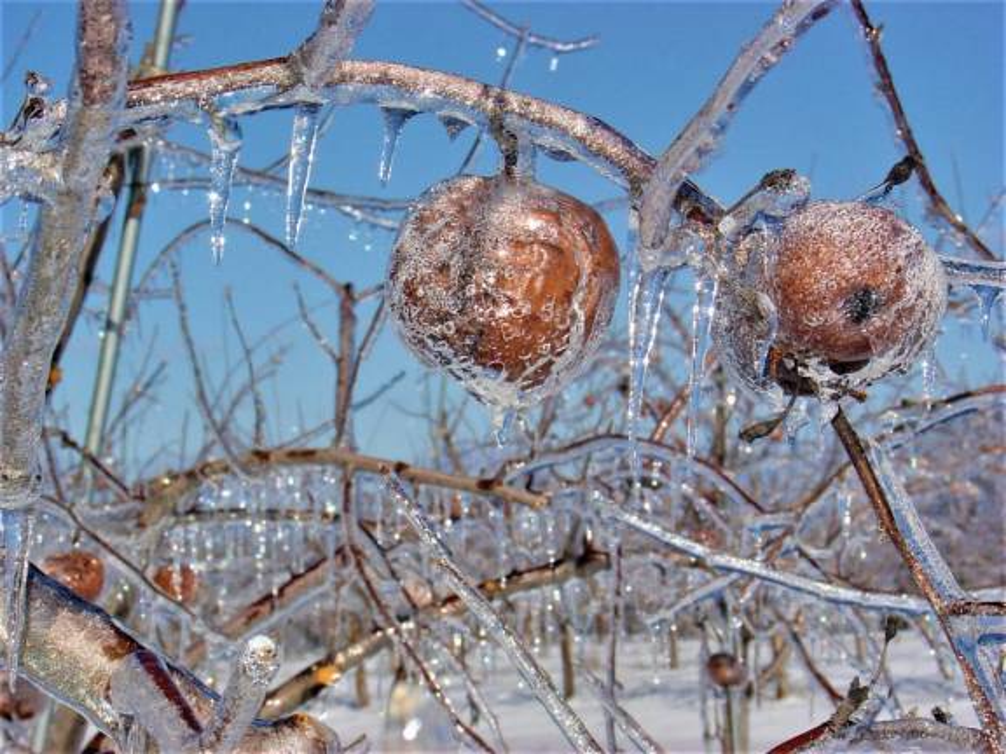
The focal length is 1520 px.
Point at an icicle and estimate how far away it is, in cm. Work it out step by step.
Location: (641, 342)
Edge pixels: (634, 477), (650, 271)
Size in pixels = sqrt((650 - 634)^2 + (477 - 271)^2) = 207 px
True size: about 5.5 cm
Depth = focal length * true size / size in pixels = 1520 * 5.5 / 207 = 40.4 cm
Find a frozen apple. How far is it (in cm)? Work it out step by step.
Location: (503, 285)
Edge pixels: (407, 219), (594, 348)
Size in pixels = sqrt((594 - 407)^2 + (348 - 219)^2) = 227 px
True size: about 6.5 cm
Depth = focal length * true size / size in pixels = 1520 * 6.5 / 227 = 43.5 cm
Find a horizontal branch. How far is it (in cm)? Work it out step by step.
Location: (343, 458)
Edge pixels: (137, 489), (545, 496)
Size in pixels = sqrt((545 - 137)^2 + (496 - 489)^2) = 408 px
True size: about 26.0 cm
Depth = focal length * true size / size in pixels = 1520 * 26.0 / 408 = 96.9 cm
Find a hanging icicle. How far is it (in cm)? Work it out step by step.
Location: (299, 166)
Edge pixels: (290, 246), (308, 103)
Size in pixels = sqrt((308 - 290)^2 + (246 - 103)^2) = 144 px
True size: about 4.0 cm
Depth = focal length * true size / size in pixels = 1520 * 4.0 / 144 = 42.2 cm
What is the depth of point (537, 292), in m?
0.432
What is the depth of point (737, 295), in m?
0.411
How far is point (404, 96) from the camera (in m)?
0.381
